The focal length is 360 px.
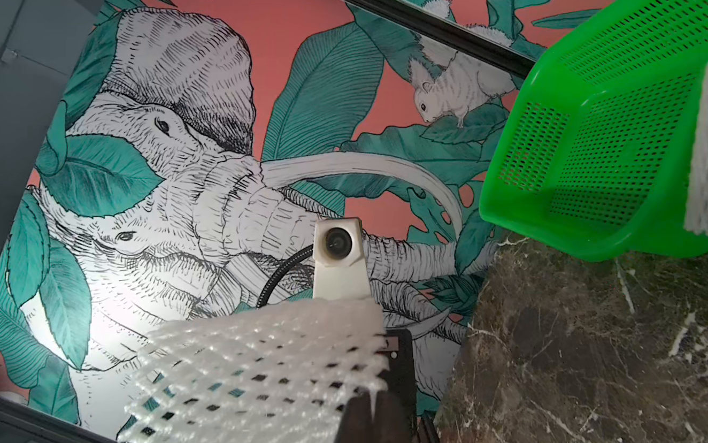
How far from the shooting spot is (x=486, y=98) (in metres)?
0.752

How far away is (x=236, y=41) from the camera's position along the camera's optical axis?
28.90 inches

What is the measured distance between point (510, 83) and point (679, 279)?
553mm

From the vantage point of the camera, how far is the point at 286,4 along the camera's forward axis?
73.6 centimetres

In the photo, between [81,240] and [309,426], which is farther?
[81,240]

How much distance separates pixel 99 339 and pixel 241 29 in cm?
65.1

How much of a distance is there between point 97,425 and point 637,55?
1.088 metres

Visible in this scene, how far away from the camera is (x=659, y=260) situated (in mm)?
334

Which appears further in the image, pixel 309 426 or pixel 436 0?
pixel 436 0

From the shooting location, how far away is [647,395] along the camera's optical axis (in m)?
0.308

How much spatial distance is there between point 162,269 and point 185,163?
0.205 metres

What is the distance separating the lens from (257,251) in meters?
0.758

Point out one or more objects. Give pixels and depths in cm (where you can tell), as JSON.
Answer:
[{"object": "white foam net", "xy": [251, 380]}, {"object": "empty green basket", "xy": [640, 91], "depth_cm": 42.3}]

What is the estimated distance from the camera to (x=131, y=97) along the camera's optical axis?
2.390 feet

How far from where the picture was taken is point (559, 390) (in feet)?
1.354

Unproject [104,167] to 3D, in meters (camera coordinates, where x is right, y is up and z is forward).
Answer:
(-0.494, 0.102, 0.733)

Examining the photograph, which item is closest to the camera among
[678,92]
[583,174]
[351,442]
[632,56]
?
[351,442]

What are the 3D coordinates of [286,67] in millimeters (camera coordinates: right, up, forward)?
(-139, 301, 740)
